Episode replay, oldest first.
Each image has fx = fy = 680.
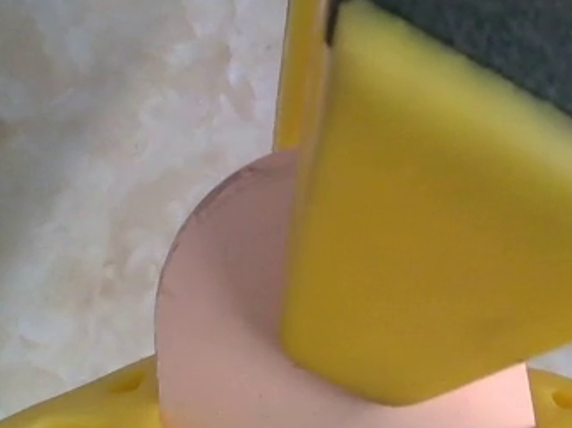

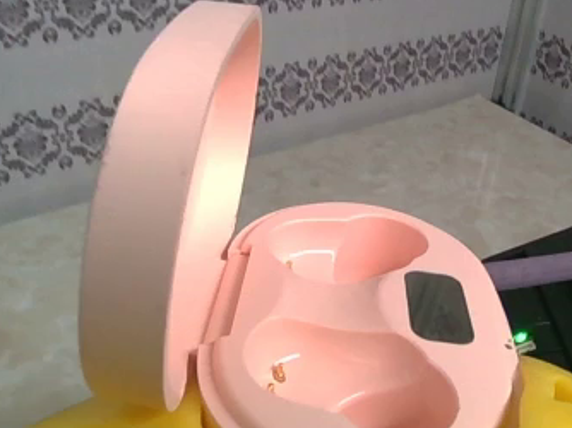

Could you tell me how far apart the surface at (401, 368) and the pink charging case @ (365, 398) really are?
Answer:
~0.006 metres
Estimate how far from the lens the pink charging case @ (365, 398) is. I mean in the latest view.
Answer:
~0.083 metres
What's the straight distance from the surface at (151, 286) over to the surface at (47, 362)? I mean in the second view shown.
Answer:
~0.513 metres
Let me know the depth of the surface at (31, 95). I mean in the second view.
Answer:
~0.645 metres
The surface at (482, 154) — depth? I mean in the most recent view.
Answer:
~0.842 metres
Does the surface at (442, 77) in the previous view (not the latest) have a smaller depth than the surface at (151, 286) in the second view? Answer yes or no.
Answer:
Yes
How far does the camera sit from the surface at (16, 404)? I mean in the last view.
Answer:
~0.505 metres
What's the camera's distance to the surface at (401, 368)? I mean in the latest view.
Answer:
~0.082 metres
